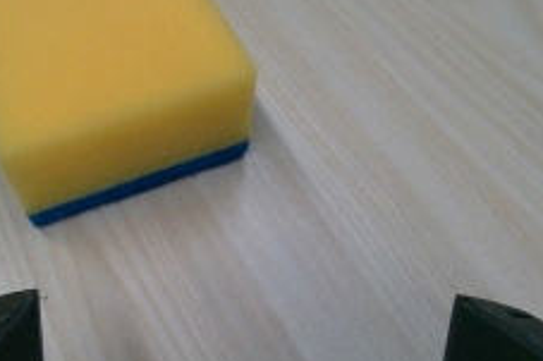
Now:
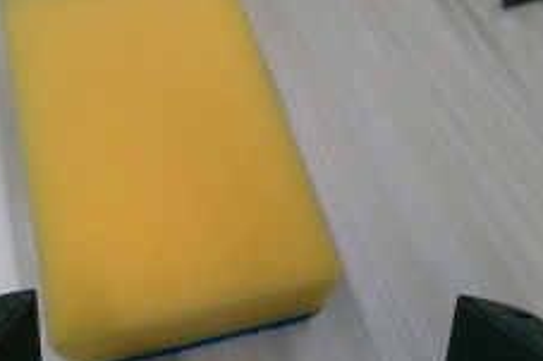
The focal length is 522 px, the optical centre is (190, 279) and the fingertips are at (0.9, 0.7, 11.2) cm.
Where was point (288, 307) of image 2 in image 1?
[217, 129]
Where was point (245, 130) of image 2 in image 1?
out of view
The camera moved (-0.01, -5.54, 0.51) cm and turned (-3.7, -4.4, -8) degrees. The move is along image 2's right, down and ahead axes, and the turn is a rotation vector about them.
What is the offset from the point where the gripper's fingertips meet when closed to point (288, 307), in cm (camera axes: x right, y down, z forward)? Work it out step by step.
Same point in image 1: (217, 129)
Lens distortion: small
With the camera's turn undone = (217, 129) rotated by (3.7, 4.4, 8) degrees = (282, 99)
Shift in y = 99 - 307 = -208 px
Pixels from centre = 99 - 279 = -180 px
Depth = (focal length * move down - pixels from centre * move ahead) / shift = (522 * (-5.54) - (-180) * 0.51) / (-208) = (-2891.88 - (-91.8)) / (-208) = -2800.08 / (-208) = 13.5 cm
Right of the camera = (x - centre x) * depth / focal length = (288 - 190) * 13.5 / 522 = 2.5 cm
Down from the camera = (y - centre y) * depth / focal length = (307 - 279) * 13.5 / 522 = 0.7 cm
Offset = (right, down, depth) - fingertips = (2.5, 0.7, 13.5) - (0.9, 0.7, 11.2) = (1.6, 0.0, 2.3) cm
Between the fingers? no
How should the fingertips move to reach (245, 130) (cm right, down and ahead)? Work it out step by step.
Same point in image 1: out of view, so can't triangulate
Depth: about 13.3 cm
Right of the camera = (x - centre x) * depth / focal length = (245 - 190) * 13.3 / 522 = 1.4 cm
Down from the camera = (y - centre y) * depth / focal length = (130 - 279) * 13.3 / 522 = -3.8 cm
Offset = (right, down, depth) - fingertips = (1.4, -3.8, 13.3) - (0.9, 0.7, 11.2) = (0.5, -4.5, 2.1) cm
Between the fingers? no
